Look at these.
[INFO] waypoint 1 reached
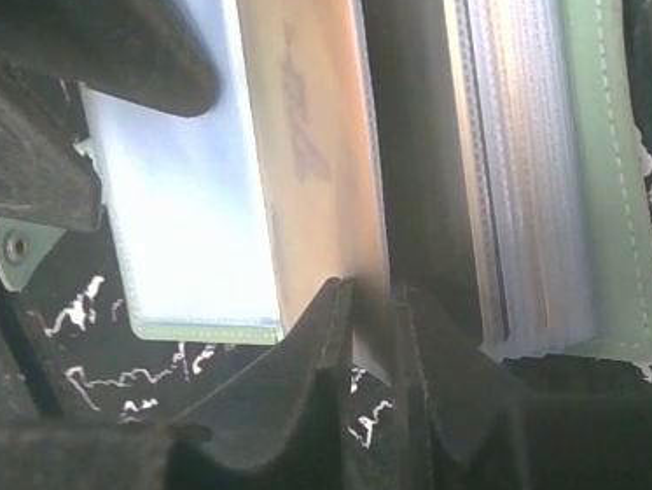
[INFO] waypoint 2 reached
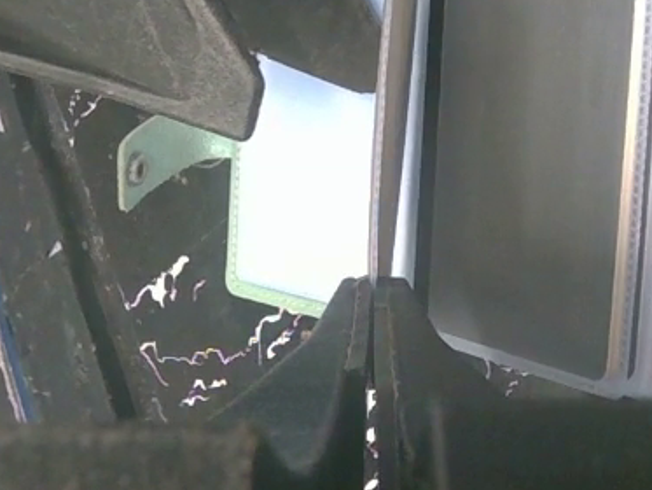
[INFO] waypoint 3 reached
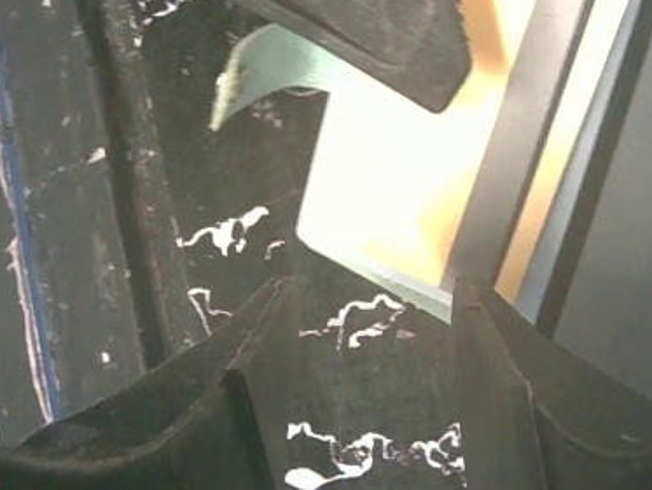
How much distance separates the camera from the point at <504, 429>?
8.9 cm
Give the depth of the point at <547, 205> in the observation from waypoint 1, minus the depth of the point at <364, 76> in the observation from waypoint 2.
-4.8 cm
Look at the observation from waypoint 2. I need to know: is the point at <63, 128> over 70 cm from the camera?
no
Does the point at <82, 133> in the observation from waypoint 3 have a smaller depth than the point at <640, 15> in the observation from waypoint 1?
no
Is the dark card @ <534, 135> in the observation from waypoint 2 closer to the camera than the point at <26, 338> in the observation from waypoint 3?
yes
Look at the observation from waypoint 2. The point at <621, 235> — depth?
14.1 cm
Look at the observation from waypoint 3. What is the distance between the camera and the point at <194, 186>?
25.6 cm
